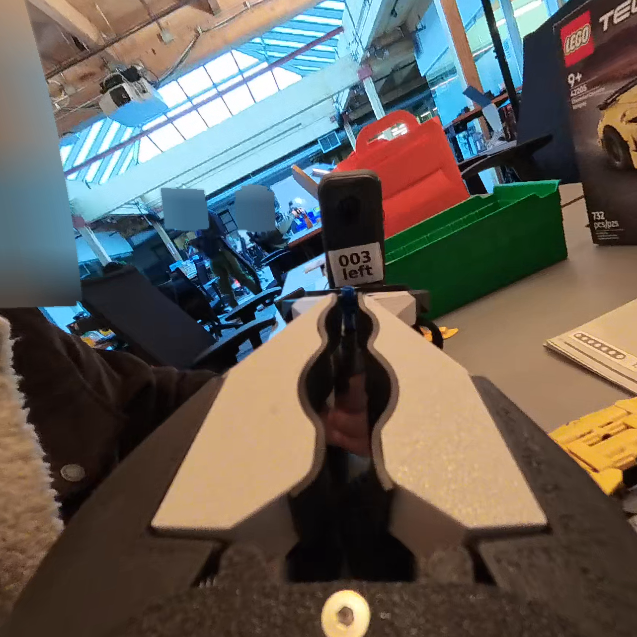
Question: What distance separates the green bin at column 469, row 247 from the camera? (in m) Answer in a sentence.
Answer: I'd estimate 0.511 m.

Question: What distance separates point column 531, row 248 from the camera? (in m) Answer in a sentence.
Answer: I'd estimate 0.513 m.

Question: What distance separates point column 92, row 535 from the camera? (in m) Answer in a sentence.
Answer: I'd estimate 0.064 m.

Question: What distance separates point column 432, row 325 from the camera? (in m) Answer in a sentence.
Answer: I'd estimate 0.233 m.

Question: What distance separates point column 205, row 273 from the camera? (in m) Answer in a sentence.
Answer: I'd estimate 5.019 m.

